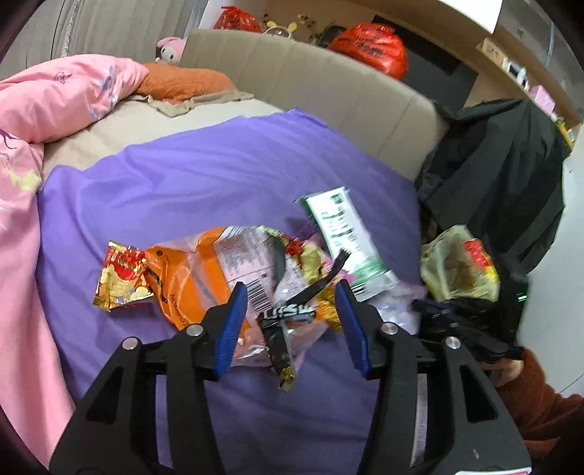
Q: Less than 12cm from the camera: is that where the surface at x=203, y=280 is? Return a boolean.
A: False
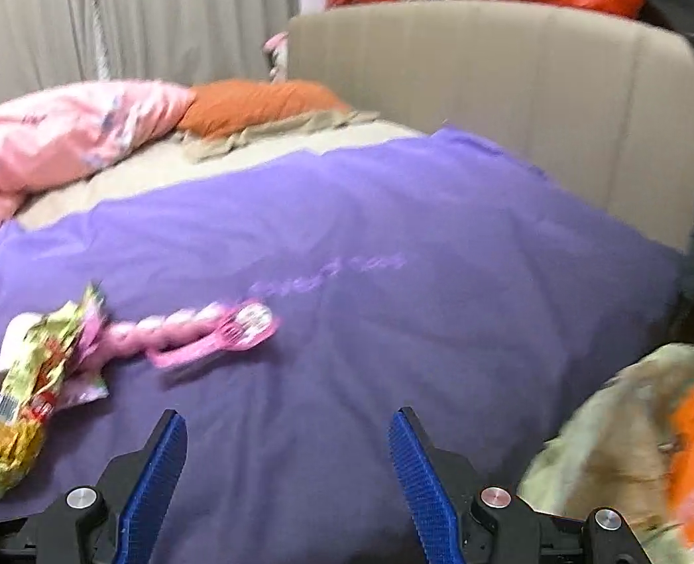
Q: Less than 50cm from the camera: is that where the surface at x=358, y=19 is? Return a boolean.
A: False
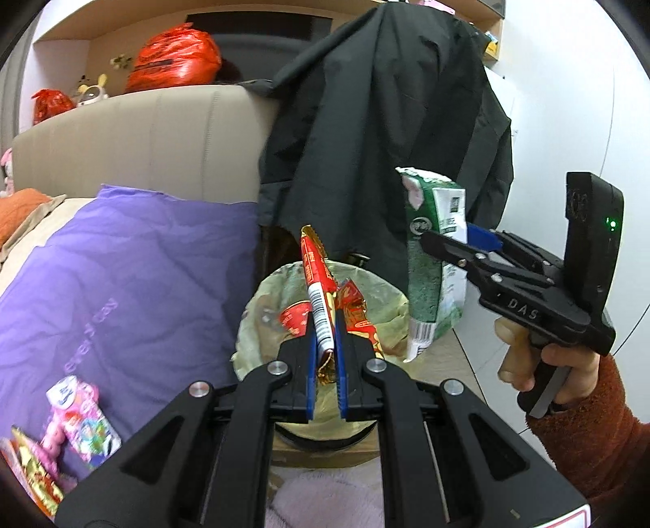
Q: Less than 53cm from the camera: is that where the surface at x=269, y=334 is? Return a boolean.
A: True
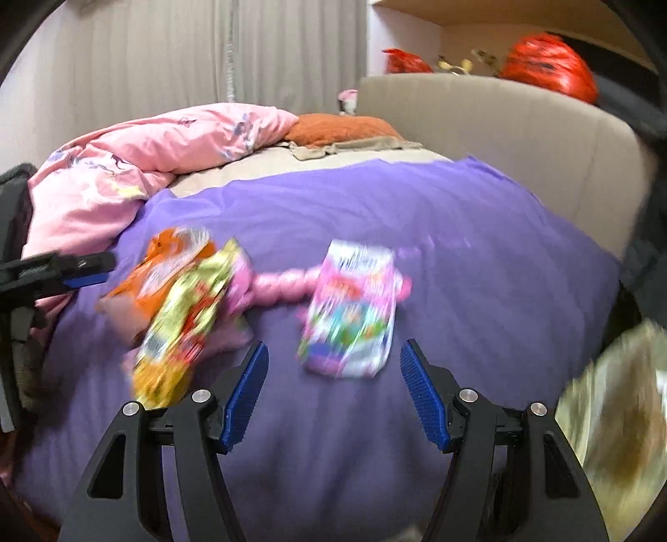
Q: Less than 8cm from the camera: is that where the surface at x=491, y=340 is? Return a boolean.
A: False
